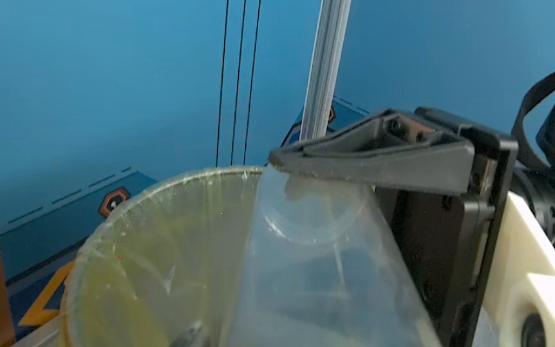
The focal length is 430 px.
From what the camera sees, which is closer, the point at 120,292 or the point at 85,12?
the point at 120,292

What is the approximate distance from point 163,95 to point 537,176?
0.55 meters

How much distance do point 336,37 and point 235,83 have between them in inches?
9.67

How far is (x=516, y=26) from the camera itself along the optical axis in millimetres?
645

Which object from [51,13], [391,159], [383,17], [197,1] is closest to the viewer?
[391,159]

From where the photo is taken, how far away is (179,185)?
471 mm

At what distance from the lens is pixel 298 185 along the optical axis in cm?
17.9

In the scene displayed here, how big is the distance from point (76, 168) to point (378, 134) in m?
0.51

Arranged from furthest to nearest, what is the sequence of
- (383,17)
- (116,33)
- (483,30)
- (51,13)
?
(383,17)
(483,30)
(116,33)
(51,13)

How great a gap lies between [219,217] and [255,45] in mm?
362

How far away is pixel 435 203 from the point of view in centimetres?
19.4

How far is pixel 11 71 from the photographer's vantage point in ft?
1.67

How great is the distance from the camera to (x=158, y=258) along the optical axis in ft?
1.53

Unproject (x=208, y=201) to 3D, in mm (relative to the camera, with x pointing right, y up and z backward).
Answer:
(-66, -24, -491)

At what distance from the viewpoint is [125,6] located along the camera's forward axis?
561mm

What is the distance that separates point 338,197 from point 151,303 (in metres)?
0.33

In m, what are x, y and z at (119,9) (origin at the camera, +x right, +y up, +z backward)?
(-0.180, 0.185, -0.555)

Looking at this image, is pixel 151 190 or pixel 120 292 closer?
pixel 120 292

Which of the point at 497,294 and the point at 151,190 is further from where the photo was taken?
the point at 151,190

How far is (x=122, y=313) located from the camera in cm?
42.3

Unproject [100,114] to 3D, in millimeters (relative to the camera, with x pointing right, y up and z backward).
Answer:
(-211, 74, -611)

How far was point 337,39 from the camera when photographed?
34.61 inches

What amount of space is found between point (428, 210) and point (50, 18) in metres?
0.46
